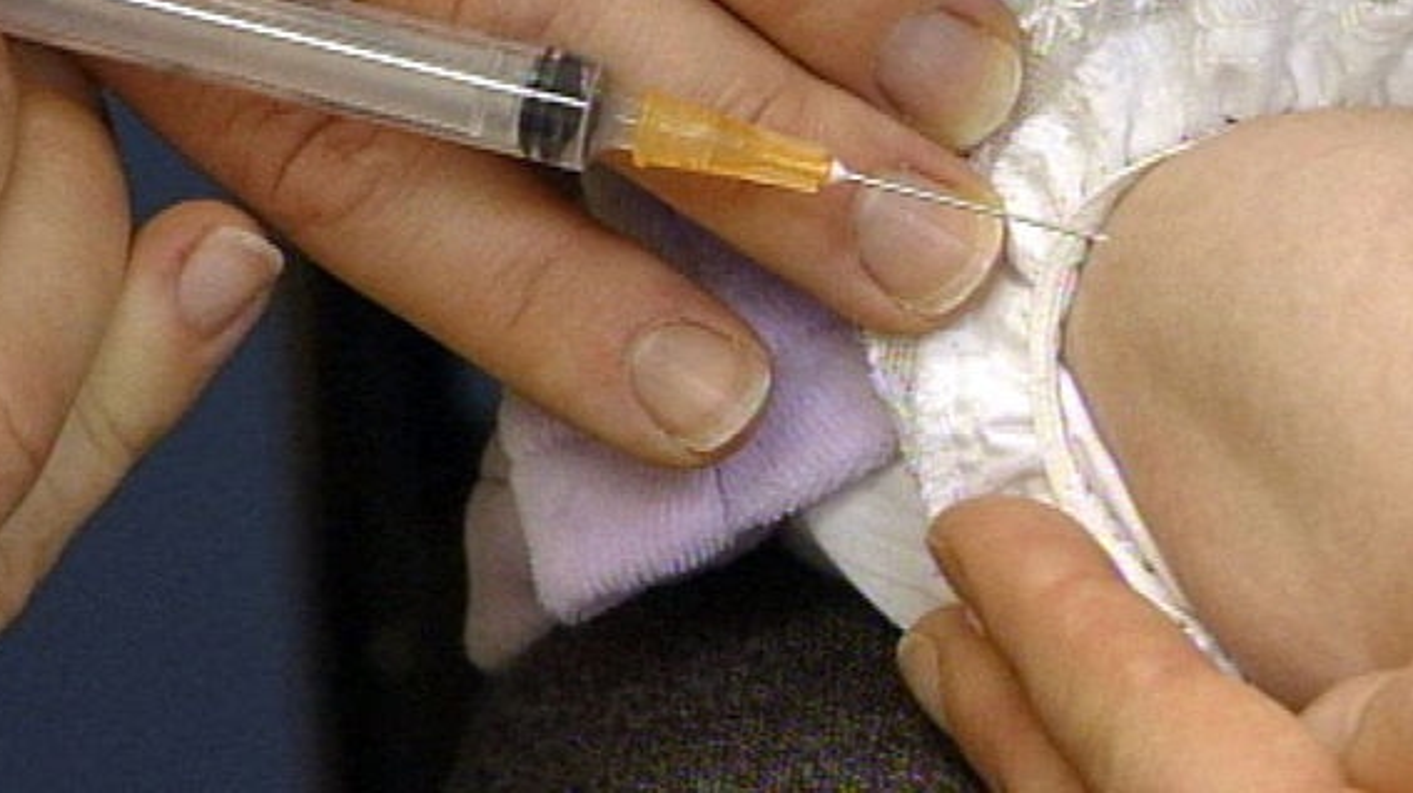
Query: What distance is the needle tip at <958, 203> from the camera at in m? Roughly is fine. Digits only.
Result: 0.31
Query: From the camera, how far is the surface at <883, 602> in m? Roughly is fine. Digits only.
Result: 0.33
Query: Work out how far the syringe at <362, 61> is from the camera's viewpoint. Report lengths in m. Roughly is fine. Digits only.
Result: 0.31
Query: quick q: the surface at <1244, 178> under 0.1 m from the cam?
Result: No
Query: Please estimate how far the needle tip at <958, 203> lies from the syringe at <362, 61>. Report lengths in m. Roughly is fine. Digits only.
Result: 0.05
Query: Need depth of the surface at <1361, 265> from the camera. Report lengths in m. Roughly is fine. Digits only.
Result: 0.29
